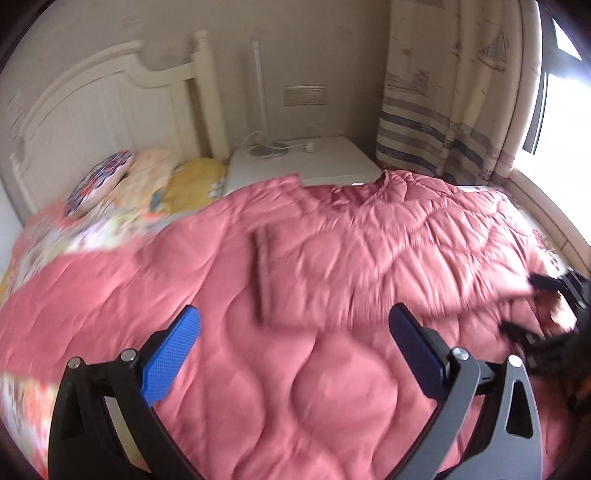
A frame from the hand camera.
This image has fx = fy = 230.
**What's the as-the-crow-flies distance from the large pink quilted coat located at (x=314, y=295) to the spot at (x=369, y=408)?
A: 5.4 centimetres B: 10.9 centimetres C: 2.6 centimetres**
B

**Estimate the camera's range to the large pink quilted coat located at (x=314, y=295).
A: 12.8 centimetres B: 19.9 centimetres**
B

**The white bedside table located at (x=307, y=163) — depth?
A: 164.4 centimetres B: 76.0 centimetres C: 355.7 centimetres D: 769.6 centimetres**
B

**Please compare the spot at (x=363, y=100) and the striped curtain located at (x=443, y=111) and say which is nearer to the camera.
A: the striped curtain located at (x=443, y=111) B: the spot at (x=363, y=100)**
A

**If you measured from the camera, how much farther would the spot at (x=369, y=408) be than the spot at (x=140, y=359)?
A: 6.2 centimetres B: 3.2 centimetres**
A

